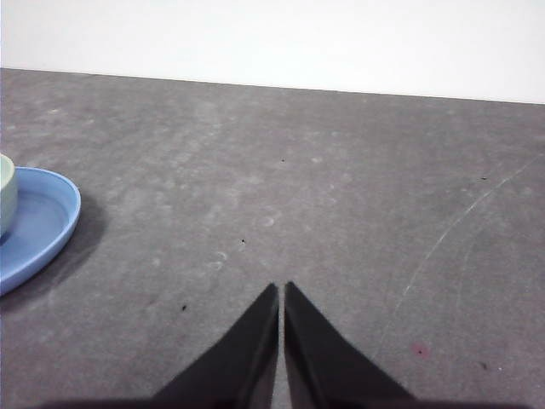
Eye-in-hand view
Input: Point column 235, row 43 vs point column 115, row 158: how much deeper into the scene is the first, in centimetres? Return JSON.
Output: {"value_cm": 22.2}
Input: Estimate the distance from the camera to point column 450, row 36. In centimetres, please. Return JSON.
Output: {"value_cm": 62.5}
Input: At what distance from the camera does point column 364, row 89 appear, in centimetres? Return JSON.
Output: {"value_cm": 69.2}
Input: Estimate how far from the lens point column 459, row 381 is. In centimetres, please. Return JSON.
Output: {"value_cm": 22.6}
Input: If I drew a straight line from point column 459, row 381 to point column 524, row 373, how long would it be, in centimetres? Return JSON.
Output: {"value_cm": 4.2}
Input: Are the camera and point column 524, row 373 less than 10 centimeters apart? Return JSON.
Output: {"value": false}
